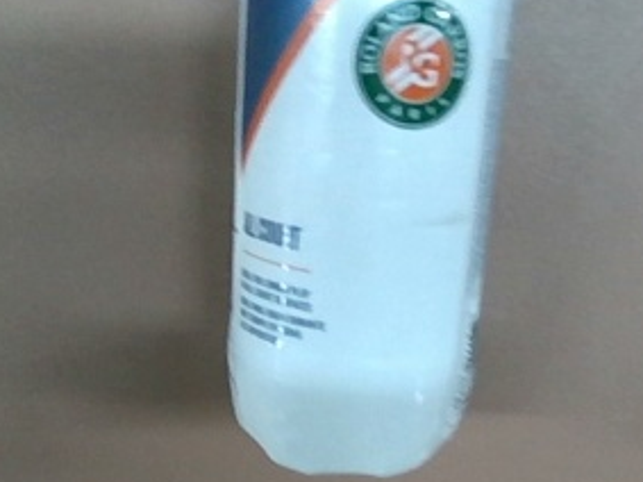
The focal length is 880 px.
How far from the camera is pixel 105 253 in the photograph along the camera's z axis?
30.2 cm

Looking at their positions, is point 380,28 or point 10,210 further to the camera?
point 10,210

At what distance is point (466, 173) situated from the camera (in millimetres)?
228

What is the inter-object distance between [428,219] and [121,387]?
14.4 centimetres

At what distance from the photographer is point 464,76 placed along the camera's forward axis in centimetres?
22.0

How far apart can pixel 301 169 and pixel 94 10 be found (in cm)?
10.5

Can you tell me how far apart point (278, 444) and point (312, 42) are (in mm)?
111

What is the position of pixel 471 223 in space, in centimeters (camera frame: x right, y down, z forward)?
(4.0, -0.4, 23.5)

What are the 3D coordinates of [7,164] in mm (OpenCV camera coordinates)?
(-103, -24, 298)

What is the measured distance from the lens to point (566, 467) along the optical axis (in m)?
0.307

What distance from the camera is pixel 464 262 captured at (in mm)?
237

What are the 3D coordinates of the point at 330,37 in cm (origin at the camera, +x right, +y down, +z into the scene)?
(0.2, -4.7, 21.4)

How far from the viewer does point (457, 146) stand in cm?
22.4

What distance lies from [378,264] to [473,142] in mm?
40

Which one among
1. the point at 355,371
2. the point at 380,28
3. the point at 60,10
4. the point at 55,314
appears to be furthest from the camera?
the point at 55,314

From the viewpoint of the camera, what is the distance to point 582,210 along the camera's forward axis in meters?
0.287

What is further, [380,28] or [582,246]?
[582,246]

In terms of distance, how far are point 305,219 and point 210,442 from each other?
0.124m

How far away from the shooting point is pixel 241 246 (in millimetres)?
242

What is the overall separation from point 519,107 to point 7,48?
6.41 inches

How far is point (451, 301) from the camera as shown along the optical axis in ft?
0.776

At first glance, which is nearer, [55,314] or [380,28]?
[380,28]

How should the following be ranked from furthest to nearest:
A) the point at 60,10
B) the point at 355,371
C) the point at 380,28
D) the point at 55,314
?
the point at 55,314 > the point at 60,10 > the point at 355,371 > the point at 380,28
